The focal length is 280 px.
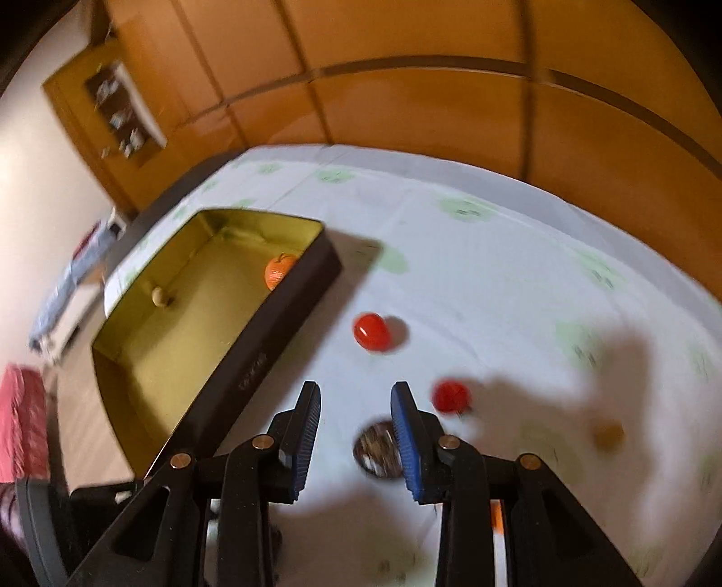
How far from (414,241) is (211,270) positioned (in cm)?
26.3

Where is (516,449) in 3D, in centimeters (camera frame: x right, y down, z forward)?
(11.3, 9.4, 15.4)

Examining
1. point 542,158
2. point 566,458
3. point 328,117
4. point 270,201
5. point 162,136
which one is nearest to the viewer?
point 566,458

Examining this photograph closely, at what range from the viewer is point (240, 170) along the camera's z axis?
539mm

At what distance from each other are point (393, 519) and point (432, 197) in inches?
12.83

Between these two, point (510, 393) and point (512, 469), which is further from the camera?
point (510, 393)

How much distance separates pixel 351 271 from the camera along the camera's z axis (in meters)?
0.27

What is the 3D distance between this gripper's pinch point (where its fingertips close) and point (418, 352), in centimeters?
9.4

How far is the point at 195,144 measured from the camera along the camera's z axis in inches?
35.83

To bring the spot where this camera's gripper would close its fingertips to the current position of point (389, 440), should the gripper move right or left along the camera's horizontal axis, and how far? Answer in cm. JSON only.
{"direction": "right", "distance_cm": 2.0}

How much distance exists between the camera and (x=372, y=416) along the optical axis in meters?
0.19

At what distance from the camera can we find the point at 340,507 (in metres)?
0.16

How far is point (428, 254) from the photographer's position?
10.15 inches

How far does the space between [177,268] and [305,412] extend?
0.39 metres

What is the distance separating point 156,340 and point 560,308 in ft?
1.50

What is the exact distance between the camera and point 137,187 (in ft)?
5.73

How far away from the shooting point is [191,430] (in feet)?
0.56

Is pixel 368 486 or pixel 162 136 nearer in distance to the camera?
pixel 368 486

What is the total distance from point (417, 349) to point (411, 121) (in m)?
0.35

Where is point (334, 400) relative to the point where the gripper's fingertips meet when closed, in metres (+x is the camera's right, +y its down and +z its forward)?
(-0.017, 0.028, 0.076)

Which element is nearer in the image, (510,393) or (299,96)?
(510,393)

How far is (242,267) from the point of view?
0.32 metres

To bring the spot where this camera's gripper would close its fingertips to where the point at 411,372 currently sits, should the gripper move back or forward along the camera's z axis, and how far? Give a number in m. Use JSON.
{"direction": "forward", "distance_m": 0.073}

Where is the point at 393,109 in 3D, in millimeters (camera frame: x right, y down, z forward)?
(59, -318, 340)

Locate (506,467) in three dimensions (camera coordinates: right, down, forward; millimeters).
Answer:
(48, 48, 69)

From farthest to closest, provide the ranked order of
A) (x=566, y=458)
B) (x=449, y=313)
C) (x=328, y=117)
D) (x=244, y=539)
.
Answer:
(x=328, y=117) > (x=449, y=313) > (x=566, y=458) > (x=244, y=539)

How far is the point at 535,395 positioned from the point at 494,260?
0.13 metres
